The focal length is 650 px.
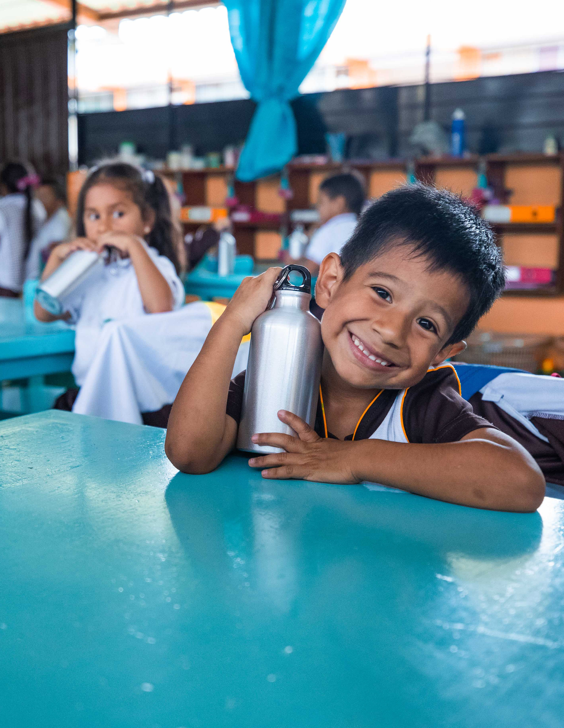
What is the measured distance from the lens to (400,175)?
492cm

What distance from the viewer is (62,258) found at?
1900mm

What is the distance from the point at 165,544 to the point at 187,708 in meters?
0.19

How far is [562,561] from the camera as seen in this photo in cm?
51

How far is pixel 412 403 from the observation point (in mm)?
865

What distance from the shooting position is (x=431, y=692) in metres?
0.34

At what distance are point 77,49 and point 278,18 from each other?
276 centimetres

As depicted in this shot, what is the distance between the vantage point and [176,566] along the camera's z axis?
478mm

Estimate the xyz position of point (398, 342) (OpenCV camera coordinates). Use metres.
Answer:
(0.14, -0.03, 0.80)

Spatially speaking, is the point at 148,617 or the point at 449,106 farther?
the point at 449,106

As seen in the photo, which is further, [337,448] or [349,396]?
[349,396]

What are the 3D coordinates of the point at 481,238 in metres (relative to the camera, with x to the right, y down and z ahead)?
(0.26, -0.16, 0.84)

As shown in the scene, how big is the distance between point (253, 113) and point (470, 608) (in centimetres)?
573

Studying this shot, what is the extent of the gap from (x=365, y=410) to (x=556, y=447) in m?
0.35

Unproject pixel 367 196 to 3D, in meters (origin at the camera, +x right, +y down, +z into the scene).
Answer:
(0.61, -1.19, 4.68)

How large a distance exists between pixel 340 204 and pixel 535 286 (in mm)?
1657

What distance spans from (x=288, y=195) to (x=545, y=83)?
1.97m

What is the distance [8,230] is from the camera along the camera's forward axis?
14.8 feet

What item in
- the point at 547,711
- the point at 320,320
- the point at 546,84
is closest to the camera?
the point at 547,711

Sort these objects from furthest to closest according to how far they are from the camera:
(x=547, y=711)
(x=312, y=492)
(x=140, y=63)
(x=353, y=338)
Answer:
(x=140, y=63), (x=353, y=338), (x=312, y=492), (x=547, y=711)

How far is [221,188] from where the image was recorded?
587cm

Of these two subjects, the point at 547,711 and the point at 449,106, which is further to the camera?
the point at 449,106

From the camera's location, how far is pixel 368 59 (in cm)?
513
